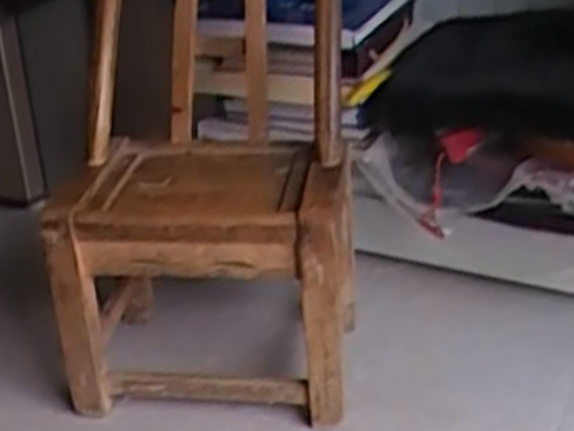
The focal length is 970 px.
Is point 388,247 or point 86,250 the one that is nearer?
point 86,250

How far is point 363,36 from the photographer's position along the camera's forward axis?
1400 millimetres

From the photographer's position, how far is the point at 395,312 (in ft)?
4.955

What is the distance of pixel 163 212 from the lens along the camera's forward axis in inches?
48.20

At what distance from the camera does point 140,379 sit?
1362 millimetres

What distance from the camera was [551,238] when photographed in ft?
4.604

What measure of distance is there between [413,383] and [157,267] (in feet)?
1.305

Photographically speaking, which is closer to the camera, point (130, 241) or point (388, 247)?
point (130, 241)

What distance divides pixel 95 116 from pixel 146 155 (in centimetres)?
11.0

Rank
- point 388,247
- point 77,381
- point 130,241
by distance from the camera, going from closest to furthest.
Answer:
point 130,241, point 77,381, point 388,247

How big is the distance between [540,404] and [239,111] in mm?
648

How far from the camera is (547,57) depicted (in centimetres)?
142.3

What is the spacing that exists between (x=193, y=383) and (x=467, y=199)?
48.1cm

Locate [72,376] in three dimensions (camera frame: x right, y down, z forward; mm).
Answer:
(-298, 223, 1336)

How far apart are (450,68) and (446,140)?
0.345ft

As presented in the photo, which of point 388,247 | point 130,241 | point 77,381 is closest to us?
point 130,241

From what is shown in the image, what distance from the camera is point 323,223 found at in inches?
45.21

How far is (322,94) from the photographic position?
1231 millimetres

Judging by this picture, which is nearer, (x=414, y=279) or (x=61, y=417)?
(x=61, y=417)

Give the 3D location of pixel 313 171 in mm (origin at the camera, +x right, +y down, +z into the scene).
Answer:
(35, -57, 1259)

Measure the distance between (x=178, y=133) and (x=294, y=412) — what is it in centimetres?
41.3

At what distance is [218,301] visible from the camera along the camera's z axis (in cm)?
148.6

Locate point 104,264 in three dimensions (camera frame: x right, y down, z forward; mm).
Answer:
(-236, 63, 1240)
